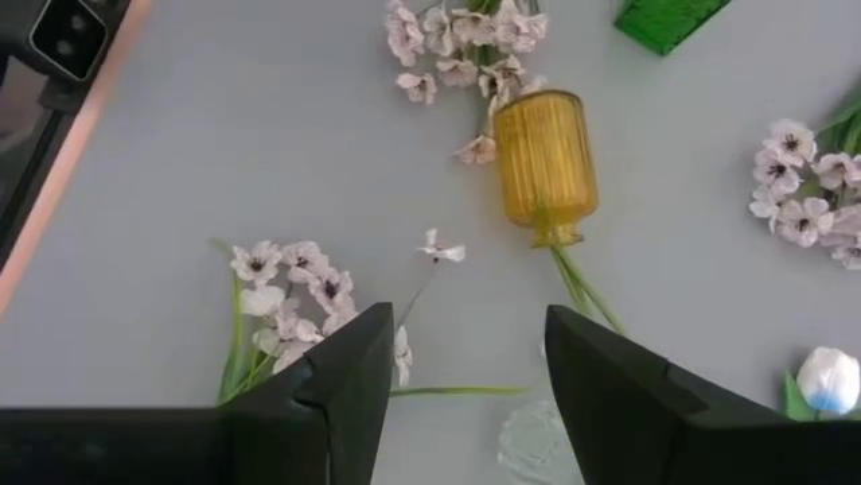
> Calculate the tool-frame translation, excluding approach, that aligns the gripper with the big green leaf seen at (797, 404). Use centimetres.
right 25.3 and down 16.3
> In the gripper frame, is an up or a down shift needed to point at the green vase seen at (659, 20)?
up
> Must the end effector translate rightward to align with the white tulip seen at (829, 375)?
Yes.
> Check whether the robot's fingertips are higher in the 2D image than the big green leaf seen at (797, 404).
Yes.
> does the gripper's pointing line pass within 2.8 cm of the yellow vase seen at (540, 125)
No.
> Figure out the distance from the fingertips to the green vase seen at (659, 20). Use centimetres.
32.8
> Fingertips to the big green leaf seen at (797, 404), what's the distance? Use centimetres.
33.9
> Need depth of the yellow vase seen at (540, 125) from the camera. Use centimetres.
27.0
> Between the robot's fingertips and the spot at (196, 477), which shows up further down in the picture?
The spot at (196, 477).
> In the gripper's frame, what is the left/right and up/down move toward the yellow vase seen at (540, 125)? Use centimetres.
right 5.6 and up 3.0
